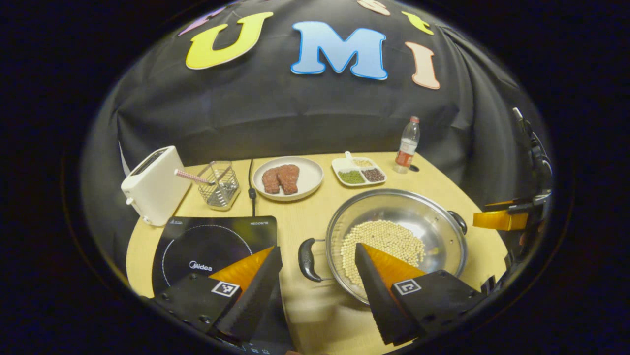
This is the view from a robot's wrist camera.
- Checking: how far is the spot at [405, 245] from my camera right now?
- 258 mm
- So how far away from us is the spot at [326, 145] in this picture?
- 625 mm
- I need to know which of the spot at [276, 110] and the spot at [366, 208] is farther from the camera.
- The spot at [276, 110]
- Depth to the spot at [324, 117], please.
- 542 mm
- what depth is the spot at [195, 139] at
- 479 mm
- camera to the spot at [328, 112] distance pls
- 529 mm
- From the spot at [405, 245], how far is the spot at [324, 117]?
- 526 mm
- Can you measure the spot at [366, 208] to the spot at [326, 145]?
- 390 mm
